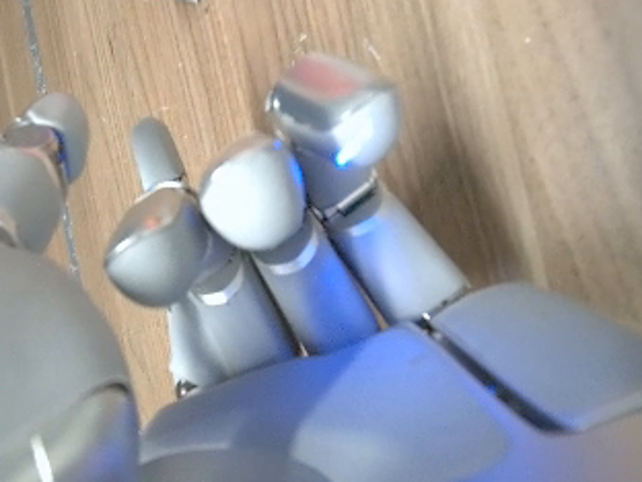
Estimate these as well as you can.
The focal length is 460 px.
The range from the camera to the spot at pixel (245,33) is 0.216 m.
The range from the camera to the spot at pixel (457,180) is 0.168 m.
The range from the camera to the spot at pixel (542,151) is 0.154 m.
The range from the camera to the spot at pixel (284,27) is 0.202 m.
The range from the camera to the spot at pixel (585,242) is 0.151 m.
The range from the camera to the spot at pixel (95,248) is 0.336 m.
